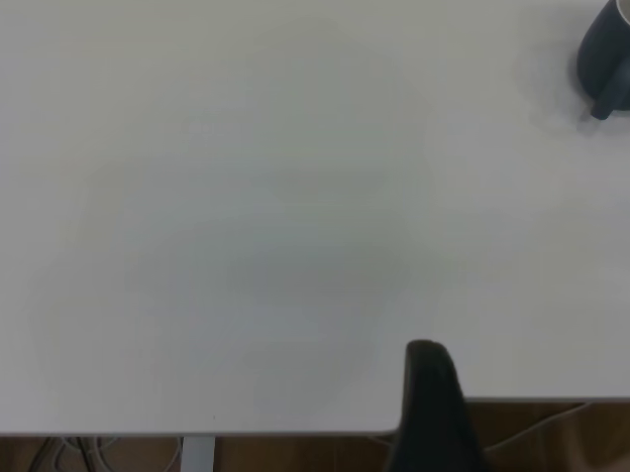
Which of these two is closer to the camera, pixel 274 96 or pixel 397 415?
pixel 397 415

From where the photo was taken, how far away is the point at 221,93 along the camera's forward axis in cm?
57.9

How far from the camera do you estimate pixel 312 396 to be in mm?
464

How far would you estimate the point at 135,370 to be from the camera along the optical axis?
1.553ft

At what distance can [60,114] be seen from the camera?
0.570m

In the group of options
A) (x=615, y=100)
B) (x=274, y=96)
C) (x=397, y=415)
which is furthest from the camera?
(x=274, y=96)

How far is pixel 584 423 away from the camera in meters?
1.282

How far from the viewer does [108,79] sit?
586 mm

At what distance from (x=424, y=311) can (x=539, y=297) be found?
94 mm

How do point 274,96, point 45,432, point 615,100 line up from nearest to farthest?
point 45,432 < point 615,100 < point 274,96

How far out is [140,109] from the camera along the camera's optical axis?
572mm

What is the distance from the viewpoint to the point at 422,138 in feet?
1.835

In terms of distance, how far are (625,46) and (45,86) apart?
0.501m

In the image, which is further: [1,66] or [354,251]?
[1,66]

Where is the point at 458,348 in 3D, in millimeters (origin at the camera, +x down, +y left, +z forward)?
(88, -112, 480)

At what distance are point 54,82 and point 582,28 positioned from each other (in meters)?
0.508

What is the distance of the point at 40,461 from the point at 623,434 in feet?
3.823

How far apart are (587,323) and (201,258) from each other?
31.3cm

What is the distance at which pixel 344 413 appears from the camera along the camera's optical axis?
1.508 ft

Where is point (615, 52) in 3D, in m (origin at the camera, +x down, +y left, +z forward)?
(-0.148, -0.242, 0.500)

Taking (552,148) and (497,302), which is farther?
(552,148)

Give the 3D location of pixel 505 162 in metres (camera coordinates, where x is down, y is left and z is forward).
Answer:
(-0.065, -0.169, 0.549)

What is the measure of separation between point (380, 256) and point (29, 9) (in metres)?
0.426
